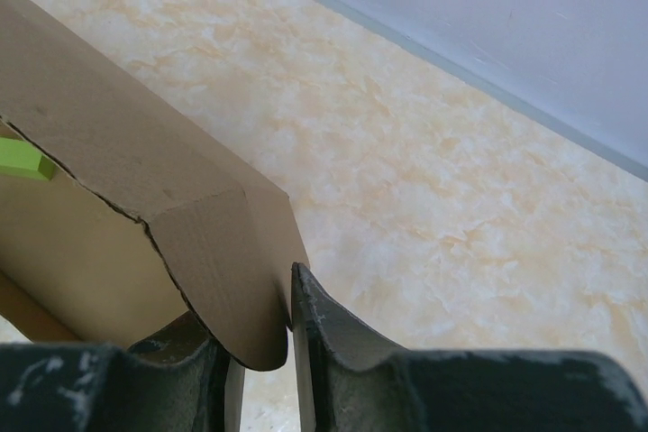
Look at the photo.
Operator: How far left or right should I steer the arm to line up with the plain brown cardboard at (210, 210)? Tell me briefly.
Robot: My estimate is 1.4cm left.
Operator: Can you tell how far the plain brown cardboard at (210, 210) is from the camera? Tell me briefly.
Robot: Roughly 9.8cm from the viewpoint.
